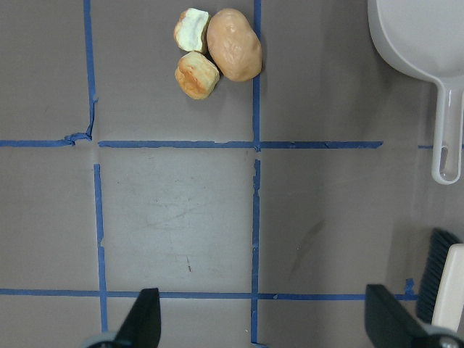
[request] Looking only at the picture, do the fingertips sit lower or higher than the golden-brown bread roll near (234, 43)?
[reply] The fingertips are lower in the picture.
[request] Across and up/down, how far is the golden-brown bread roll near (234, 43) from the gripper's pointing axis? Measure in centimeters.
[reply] It's 1.4 cm to the left and 19.1 cm up.
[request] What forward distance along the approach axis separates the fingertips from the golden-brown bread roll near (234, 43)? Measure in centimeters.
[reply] The golden-brown bread roll near (234, 43): 28.1 cm.
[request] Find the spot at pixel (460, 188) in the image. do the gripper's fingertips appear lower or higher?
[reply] The gripper's fingertips are lower in the image.
